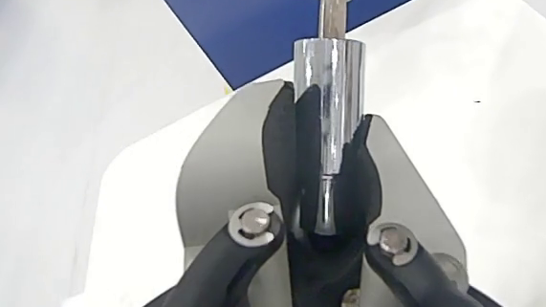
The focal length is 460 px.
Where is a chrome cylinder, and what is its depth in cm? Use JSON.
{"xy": [328, 63], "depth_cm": 12.1}
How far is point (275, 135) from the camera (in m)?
0.114
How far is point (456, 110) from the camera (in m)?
0.469
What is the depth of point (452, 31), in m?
0.549
